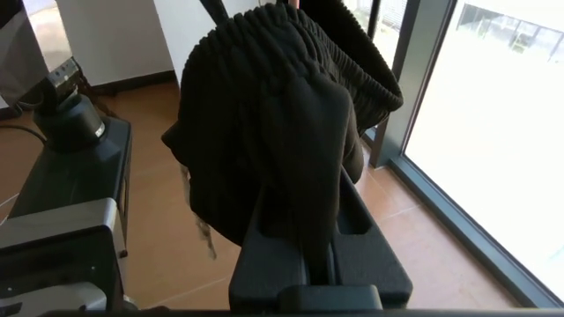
Is it more than 6 inches from the camera to pixel (80,288)?
yes

Work out how far pixel (57,204) is from the camera's viewpoint. Measure in inches. No need to be exact. Digits only.
16

Looking at this photo, what's the depth of pixel (94,254), in inches? No need to be exact. Digits only.
15

